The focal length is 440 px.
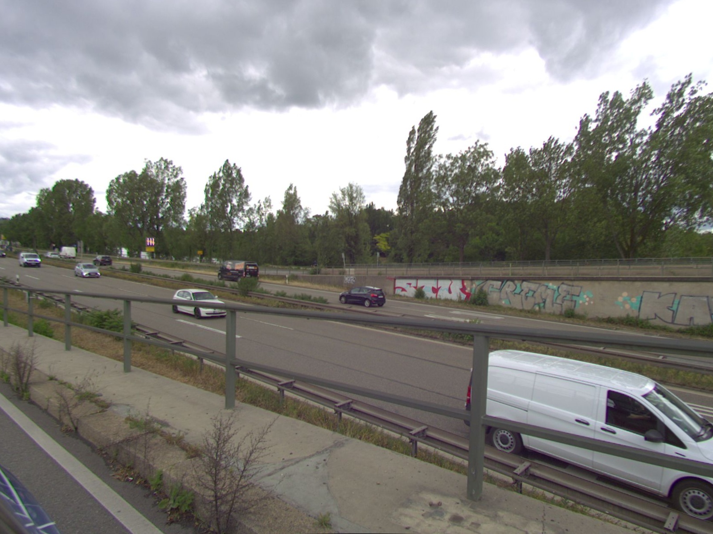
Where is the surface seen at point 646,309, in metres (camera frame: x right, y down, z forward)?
(18.65, 2.65, 28.40)

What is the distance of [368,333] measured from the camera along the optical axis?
2270 cm

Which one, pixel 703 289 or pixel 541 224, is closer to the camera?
pixel 703 289

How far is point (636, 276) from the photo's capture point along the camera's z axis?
111 feet

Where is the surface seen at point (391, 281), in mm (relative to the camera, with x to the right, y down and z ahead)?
(3291, 1323, 42384)

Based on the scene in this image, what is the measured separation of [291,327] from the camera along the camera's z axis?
77.1 feet

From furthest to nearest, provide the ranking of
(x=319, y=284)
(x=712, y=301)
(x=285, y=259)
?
(x=285, y=259)
(x=319, y=284)
(x=712, y=301)

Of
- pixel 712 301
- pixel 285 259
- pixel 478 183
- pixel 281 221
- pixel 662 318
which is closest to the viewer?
pixel 712 301

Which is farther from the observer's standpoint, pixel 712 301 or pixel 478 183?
pixel 478 183

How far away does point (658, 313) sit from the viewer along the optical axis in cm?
2798

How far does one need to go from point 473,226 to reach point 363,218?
810 inches

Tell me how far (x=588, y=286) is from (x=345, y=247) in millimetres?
37948

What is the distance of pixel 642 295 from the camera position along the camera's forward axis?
93.6 ft

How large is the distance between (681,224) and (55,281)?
57374 millimetres

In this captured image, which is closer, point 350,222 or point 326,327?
point 326,327

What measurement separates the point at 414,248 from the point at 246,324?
36.6 m

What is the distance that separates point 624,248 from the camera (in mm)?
44367

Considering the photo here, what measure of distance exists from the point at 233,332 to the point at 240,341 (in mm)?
2164

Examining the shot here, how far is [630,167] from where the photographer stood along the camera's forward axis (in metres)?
37.5

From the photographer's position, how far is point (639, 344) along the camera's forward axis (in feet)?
75.4

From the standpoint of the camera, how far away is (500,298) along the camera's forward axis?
115 ft

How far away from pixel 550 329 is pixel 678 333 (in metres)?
7.97

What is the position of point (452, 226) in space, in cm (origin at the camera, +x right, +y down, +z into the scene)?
(1018, -416, 4688)
